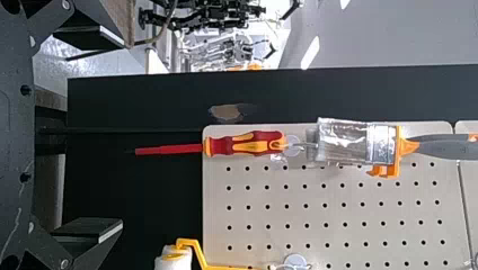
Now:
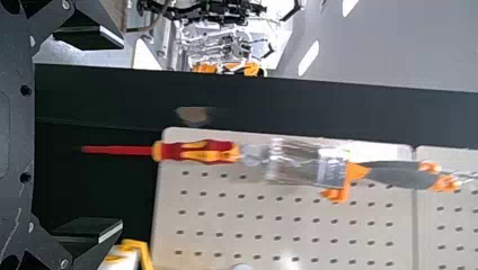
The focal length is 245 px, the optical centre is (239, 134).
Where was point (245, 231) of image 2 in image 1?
[293, 221]
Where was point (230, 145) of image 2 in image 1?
[279, 134]
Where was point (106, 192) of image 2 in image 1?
[151, 196]
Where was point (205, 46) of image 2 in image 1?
[207, 53]
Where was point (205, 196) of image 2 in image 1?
[249, 190]
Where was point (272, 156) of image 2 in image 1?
[322, 138]
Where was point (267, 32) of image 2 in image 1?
[267, 32]
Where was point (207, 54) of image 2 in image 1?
[210, 60]
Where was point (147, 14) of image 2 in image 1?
[148, 26]
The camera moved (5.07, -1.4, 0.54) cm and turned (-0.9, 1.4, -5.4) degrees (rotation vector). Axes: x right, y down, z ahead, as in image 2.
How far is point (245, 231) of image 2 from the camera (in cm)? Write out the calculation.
Same point in image 1: (293, 221)
Lens distortion: small
Corrected for the turn = (293, 221) rotated by (0.9, -1.4, 5.4) degrees = (278, 221)
Shift in x = 278 - 245 = 33 px
Pixels from centre = 278 - 239 = 39 px
Depth = (focal length * move right - pixels from centre * move ahead) / shift = (245 * 5.07 - 39 * 0.54) / 33 = (1242.15 - 21.06) / 33 = 1221.09 / 33 = 37.0 cm
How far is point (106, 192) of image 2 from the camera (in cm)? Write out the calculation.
Same point in image 1: (151, 196)
Lens distortion: small
Corrected for the turn = (151, 196) rotated by (0.9, -1.4, 5.4) degrees = (139, 184)
Shift in x = 139 - 106 = 33 px
Pixels from centre = 139 - 239 = -100 px
Depth = (focal length * move right - pixels from centre * move ahead) / shift = (245 * 5.07 - (-100) * 0.54) / 33 = (1242.15 - (-54)) / 33 = 1296.15 / 33 = 39.3 cm
